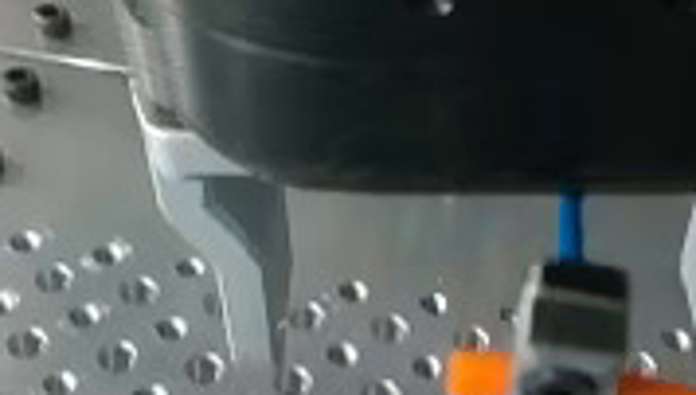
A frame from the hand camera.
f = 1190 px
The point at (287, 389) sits 26.8 centimetres from the camera.
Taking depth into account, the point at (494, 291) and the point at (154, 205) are 8.9 centimetres apart.
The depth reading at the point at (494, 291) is 29.2 centimetres.
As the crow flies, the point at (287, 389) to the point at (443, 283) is 5.0 centimetres.
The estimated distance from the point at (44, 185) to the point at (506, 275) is 11.9 centimetres.
